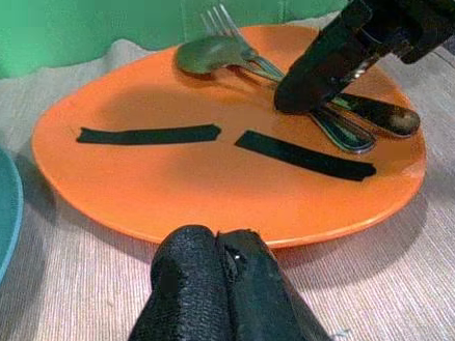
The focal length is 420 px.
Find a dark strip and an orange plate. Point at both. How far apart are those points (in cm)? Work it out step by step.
Dark strip: at (273, 147), depth: about 24.4 cm
Orange plate: at (143, 191), depth: about 22.6 cm
Difference across the image: about 7.8 cm
Depth difference = 24.4 - 22.6 = 1.8 cm
Total distance = sqrt(difference across the image^2 + depth difference^2) = sqrt(7.8^2 + 1.8^2) = 8.0 cm
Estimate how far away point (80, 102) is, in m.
0.30
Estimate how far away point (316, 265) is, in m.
0.19
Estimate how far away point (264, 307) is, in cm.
6.6
